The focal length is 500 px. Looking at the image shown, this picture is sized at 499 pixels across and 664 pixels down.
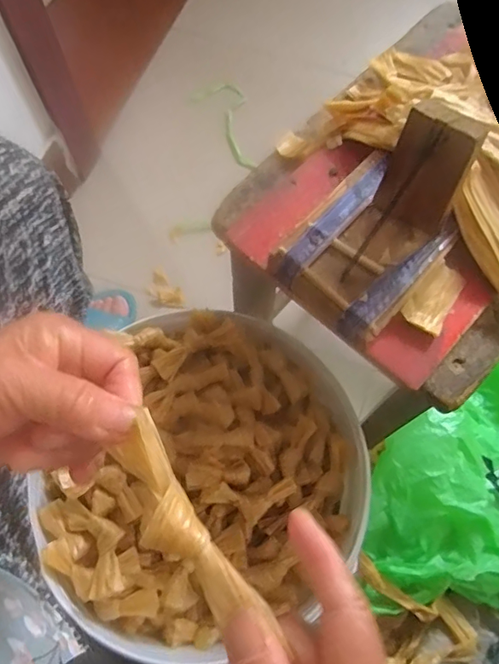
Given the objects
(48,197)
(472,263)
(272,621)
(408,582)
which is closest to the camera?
(272,621)

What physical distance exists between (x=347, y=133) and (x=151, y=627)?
1.371 ft

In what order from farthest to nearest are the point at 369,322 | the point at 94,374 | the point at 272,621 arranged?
1. the point at 369,322
2. the point at 94,374
3. the point at 272,621

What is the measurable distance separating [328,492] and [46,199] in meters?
0.332

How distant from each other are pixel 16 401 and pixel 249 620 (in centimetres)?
13.0

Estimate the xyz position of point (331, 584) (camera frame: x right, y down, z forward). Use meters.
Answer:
(0.032, 0.100, 0.196)

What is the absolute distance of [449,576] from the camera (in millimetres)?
583

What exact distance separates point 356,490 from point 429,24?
0.426m

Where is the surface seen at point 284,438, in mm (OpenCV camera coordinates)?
(32, 96, 447)

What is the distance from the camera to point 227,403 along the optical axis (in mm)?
435

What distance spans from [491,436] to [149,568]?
512mm

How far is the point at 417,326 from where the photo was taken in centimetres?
32.2

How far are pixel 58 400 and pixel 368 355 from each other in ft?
0.640

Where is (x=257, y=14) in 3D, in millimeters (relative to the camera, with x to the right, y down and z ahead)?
(17, -706, 1108)

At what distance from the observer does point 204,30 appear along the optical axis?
3.532 feet

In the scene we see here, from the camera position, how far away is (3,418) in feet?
0.693

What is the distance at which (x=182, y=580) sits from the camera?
38.6 cm

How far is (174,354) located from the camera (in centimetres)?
44.4

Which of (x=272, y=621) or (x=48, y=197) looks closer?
(x=272, y=621)

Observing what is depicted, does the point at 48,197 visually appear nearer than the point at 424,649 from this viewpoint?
Yes

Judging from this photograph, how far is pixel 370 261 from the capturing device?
32.3 centimetres

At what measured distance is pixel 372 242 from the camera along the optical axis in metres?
0.333

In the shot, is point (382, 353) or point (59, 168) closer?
point (382, 353)
